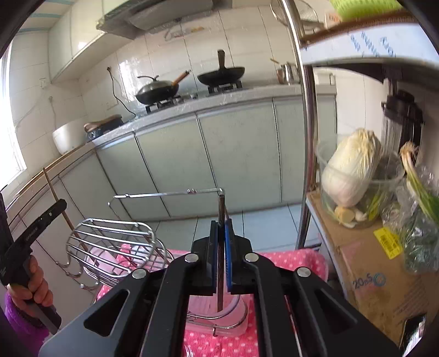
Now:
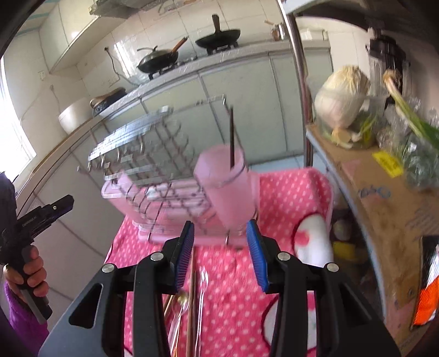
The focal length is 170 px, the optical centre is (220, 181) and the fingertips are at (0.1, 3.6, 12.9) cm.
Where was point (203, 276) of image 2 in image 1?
[188, 353]
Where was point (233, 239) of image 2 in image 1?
[220, 331]
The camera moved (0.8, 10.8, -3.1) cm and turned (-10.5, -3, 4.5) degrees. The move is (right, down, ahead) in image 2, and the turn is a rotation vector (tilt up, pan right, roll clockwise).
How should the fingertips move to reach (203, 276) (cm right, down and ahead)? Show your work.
Same point in image 1: (188, 353)
Lens distortion: too large to triangulate
Depth: about 26.4 cm
Right of the camera: about -2.9 cm
Down from the camera: about 16.7 cm
Offset = (right, down, depth) - fingertips = (-2.9, 16.7, 26.4) - (0.1, 3.6, 12.9) = (-3.0, 13.1, 13.5) cm
Would the fingertips close on that exact spot? no
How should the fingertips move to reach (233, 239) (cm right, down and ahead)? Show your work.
Same point in image 1: (220, 331)
Lens distortion: too large to triangulate
Depth: about 26.4 cm
Right of the camera: about 2.1 cm
Down from the camera: about 9.4 cm
Offset = (right, down, depth) - fingertips = (2.1, 9.4, 26.4) - (0.1, 3.6, 12.9) = (2.0, 5.8, 13.5) cm
Would the fingertips close on that exact spot? no
